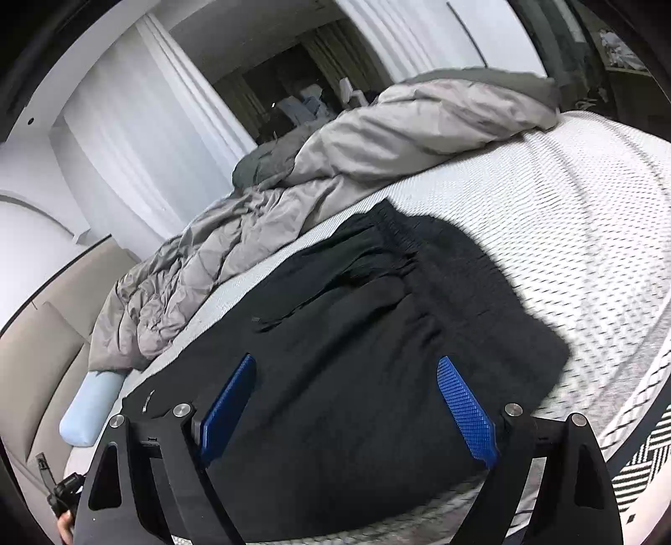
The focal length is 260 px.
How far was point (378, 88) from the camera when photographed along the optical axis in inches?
133.15

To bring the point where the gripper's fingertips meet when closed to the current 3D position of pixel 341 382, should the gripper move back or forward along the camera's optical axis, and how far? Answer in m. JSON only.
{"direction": "forward", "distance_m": 0.064}

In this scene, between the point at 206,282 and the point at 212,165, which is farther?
the point at 212,165

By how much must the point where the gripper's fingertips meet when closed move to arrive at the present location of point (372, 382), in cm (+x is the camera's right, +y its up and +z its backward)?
(2.1, -3.4, -5.0)

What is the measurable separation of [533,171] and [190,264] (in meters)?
0.959

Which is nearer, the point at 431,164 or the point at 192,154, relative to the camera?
the point at 431,164

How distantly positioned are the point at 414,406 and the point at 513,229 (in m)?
0.219

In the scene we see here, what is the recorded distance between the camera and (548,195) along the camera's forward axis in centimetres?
23.3

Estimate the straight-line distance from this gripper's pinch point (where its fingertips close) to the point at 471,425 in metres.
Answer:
0.073

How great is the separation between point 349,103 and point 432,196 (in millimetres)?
2674

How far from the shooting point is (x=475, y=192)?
33.8 cm

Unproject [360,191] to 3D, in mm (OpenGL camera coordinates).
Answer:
(43, 233, -608)

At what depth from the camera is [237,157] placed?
5.811 ft

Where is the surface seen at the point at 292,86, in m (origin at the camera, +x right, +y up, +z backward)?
(-0.803, 3.219, -3.201)

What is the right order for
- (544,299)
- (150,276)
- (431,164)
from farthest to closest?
(150,276) > (431,164) > (544,299)

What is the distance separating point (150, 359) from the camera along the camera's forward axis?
0.676 meters

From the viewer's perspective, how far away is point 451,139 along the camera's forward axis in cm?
43.8

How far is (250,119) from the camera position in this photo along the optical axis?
3178mm

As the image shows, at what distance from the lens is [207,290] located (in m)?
0.771

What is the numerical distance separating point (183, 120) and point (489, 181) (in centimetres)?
213.2

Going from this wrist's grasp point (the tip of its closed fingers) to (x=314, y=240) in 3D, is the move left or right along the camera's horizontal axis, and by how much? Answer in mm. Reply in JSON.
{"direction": "left", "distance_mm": 63}

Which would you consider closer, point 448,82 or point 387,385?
point 387,385

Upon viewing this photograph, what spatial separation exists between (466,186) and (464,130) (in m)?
0.166

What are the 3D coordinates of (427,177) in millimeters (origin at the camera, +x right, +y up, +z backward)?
(176, 225, -484)

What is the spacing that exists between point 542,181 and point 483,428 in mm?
356

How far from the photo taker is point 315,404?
0.188 metres

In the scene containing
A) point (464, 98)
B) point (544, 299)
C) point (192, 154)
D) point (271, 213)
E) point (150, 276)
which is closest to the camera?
point (544, 299)
